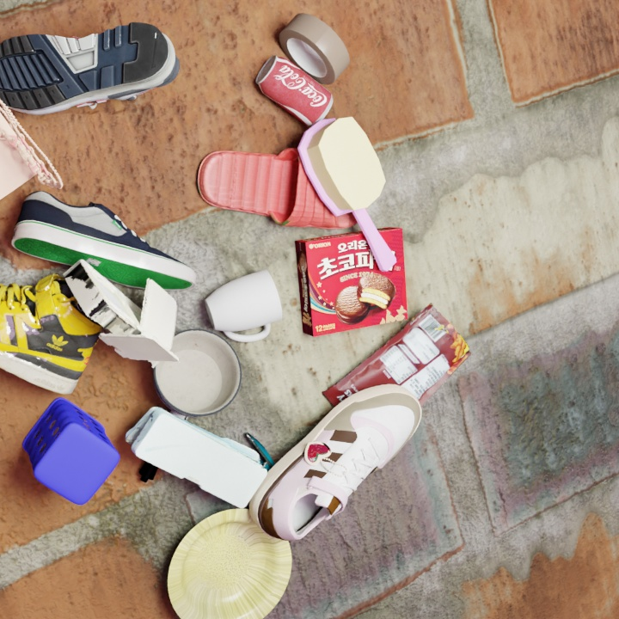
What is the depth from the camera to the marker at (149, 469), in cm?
106.8
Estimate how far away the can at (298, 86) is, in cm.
104.2
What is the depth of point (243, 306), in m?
1.03
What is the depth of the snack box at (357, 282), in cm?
112.6
